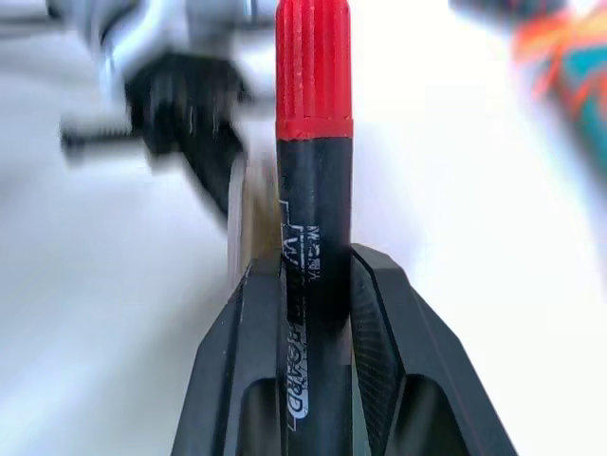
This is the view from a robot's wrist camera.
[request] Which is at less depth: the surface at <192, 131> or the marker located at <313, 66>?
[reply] the marker located at <313, 66>
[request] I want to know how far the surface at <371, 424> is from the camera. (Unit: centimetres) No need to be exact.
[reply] The camera is 7 cm from the surface at <371, 424>.
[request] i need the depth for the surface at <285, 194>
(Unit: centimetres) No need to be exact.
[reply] 9 cm or so.
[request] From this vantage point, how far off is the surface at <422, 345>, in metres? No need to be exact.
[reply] Its depth is about 0.06 m.
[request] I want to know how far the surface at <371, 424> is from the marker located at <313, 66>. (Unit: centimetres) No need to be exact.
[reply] 8 cm or so.
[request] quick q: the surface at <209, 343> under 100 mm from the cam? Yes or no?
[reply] Yes.
